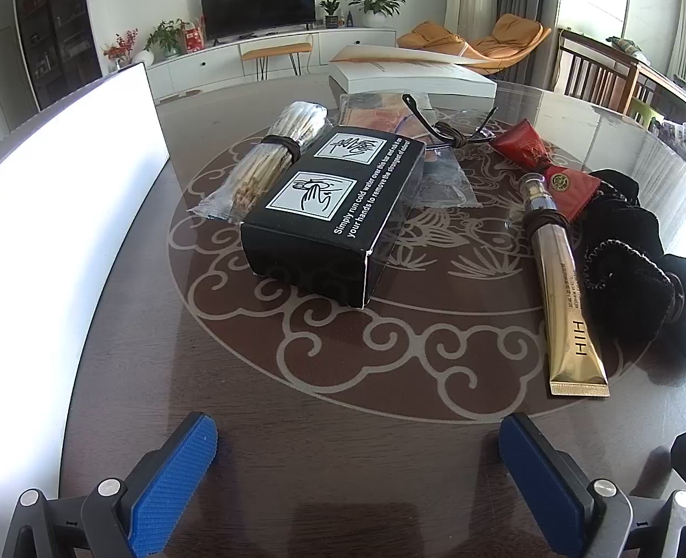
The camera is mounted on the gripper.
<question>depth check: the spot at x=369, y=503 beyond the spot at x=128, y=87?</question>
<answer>No</answer>
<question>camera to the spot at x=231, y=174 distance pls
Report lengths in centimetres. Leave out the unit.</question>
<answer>18.7</answer>
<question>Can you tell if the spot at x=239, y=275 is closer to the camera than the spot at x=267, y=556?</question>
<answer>No</answer>
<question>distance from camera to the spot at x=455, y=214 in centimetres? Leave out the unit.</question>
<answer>19.3</answer>
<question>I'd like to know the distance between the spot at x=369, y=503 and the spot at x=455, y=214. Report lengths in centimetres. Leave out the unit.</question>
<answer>16.2</answer>
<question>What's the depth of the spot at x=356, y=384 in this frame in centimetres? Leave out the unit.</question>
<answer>12.3</answer>
